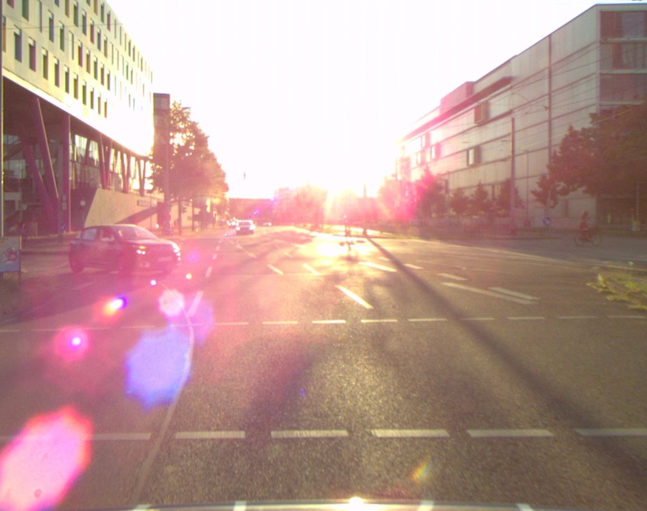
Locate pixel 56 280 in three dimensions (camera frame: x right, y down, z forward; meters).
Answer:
(-7.30, 0.68, 13.96)

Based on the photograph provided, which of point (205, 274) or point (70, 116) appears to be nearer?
point (205, 274)

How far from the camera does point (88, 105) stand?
180 ft

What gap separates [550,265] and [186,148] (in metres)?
39.7

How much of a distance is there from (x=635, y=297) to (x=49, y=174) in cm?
4753

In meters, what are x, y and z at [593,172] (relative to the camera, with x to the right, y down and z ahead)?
(24.58, -7.99, 56.34)

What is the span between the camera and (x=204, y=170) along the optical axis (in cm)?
5159

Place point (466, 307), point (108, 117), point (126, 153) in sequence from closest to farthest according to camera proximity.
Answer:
point (466, 307) → point (108, 117) → point (126, 153)

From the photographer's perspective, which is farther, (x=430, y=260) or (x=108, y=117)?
(x=108, y=117)

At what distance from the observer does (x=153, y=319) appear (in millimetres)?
8900

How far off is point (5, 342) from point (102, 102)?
60.4 meters

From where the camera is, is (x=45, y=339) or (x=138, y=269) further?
(x=138, y=269)

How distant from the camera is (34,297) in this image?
35.9 feet

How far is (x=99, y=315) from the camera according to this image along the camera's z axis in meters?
9.40

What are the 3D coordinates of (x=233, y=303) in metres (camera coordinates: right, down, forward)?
(-1.83, 0.90, 10.41)

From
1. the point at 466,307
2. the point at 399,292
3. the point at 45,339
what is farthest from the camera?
the point at 399,292

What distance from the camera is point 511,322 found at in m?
8.57

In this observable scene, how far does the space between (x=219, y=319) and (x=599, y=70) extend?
7178 cm

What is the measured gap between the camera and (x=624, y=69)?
68.9 meters

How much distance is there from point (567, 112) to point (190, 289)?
7339cm

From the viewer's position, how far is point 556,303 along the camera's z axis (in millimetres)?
10390

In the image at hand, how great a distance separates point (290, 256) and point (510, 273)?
9463 millimetres

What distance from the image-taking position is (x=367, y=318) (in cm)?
882
